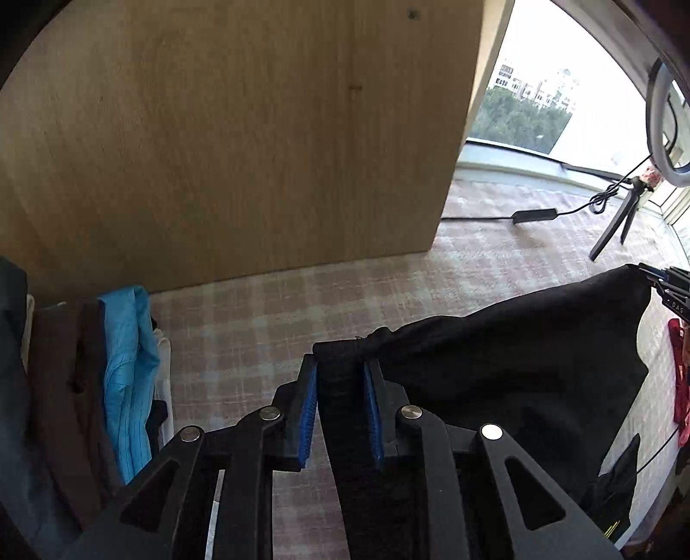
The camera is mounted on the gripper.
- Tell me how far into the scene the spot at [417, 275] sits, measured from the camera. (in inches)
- The spot at [417, 275] sits about 9.7 inches away.
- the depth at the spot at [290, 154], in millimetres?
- 156 millimetres from the camera.
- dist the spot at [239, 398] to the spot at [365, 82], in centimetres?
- The distance is about 24.1 centimetres.
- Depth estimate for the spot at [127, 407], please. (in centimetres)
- Maybe 12.6 centimetres.
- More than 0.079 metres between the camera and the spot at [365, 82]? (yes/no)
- Yes.
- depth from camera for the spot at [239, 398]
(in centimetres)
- 19.0 centimetres, roughly.
